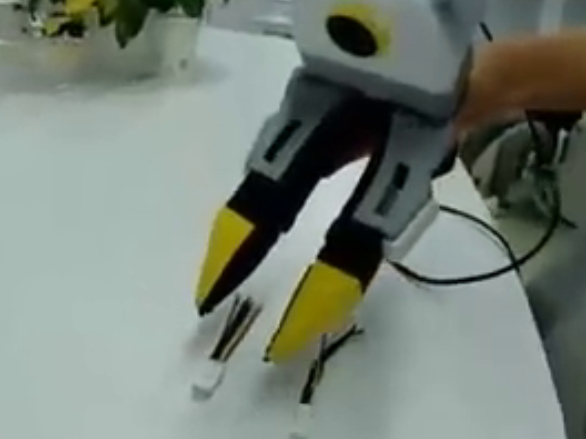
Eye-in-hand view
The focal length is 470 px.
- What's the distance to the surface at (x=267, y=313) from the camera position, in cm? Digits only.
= 26.4
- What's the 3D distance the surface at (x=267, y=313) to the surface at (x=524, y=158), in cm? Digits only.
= 320.3
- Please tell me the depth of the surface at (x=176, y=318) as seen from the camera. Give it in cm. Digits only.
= 24.2
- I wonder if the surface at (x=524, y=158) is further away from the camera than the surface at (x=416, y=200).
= Yes.
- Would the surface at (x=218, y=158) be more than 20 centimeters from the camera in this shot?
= Yes.
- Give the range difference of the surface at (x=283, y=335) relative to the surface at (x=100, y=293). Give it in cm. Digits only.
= -4.8
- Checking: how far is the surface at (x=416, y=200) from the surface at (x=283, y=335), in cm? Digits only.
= 8.1
